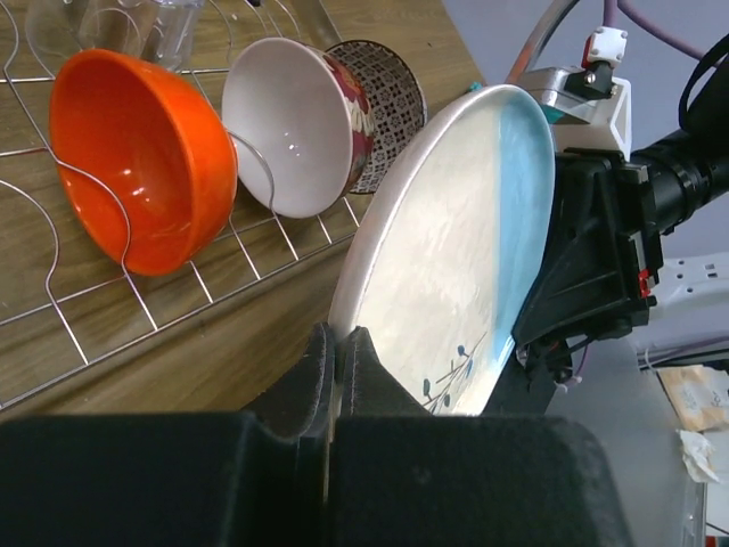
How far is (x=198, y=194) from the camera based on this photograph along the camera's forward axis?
21.1 centimetres

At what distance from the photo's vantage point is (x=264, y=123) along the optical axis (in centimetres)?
34.2

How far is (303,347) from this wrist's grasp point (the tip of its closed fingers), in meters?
0.23

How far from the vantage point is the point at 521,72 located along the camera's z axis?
314 mm

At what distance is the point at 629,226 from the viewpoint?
0.943ft

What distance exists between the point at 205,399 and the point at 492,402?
0.33m

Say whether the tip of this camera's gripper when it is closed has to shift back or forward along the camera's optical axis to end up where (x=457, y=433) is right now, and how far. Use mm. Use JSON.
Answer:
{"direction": "back", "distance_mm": 116}

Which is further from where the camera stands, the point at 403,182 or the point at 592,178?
the point at 592,178

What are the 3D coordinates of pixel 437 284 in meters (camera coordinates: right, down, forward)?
(0.031, 0.002, 0.198)

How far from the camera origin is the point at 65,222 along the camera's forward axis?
28.1cm

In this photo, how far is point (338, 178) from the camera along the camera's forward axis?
302 millimetres

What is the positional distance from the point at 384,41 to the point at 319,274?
0.39 m

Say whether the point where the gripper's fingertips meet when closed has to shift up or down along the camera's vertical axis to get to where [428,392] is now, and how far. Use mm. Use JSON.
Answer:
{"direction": "down", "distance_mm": 36}

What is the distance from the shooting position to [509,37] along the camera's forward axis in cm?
75.9

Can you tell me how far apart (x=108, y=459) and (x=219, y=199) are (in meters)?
0.21

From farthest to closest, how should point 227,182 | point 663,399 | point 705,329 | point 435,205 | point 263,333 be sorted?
point 663,399, point 705,329, point 263,333, point 227,182, point 435,205

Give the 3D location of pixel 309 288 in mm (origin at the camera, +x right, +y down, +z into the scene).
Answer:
(-51, 9, 392)

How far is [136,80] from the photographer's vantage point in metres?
0.22

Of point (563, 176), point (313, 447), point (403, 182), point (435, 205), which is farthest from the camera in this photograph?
point (563, 176)

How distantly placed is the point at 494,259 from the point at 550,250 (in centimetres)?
7.5

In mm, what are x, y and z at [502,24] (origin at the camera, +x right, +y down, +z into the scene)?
(232, -436, 757)

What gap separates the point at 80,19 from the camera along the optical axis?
317 millimetres

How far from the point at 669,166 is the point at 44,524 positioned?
358 mm

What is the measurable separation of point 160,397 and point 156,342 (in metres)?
0.04

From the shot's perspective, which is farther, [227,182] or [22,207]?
[22,207]

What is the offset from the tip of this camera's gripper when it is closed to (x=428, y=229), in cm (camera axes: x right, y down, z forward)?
(3.1, -3.8, 2.9)

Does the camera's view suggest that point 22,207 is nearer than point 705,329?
Yes
